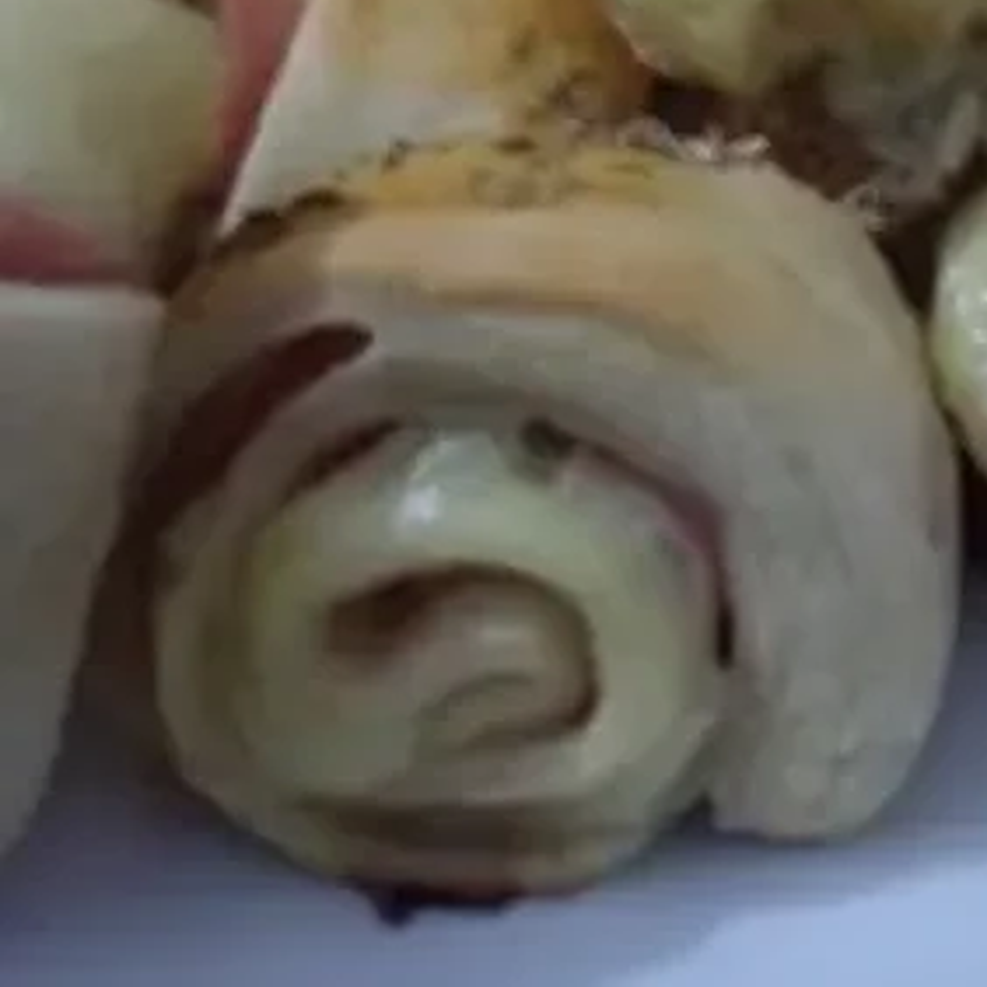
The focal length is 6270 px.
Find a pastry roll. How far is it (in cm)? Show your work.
Location: (547, 519)
Edges: (134, 568), (953, 470)
Size in the image = √((953 − 134)² + (568 − 470)²) = 825 px
Real size ≈ 4.8 cm
Distance = focal length × real size / size in the image = 6270 × 4.8 / 825 = 36.5 cm
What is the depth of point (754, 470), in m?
0.365
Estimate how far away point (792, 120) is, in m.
0.398
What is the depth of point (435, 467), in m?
0.366
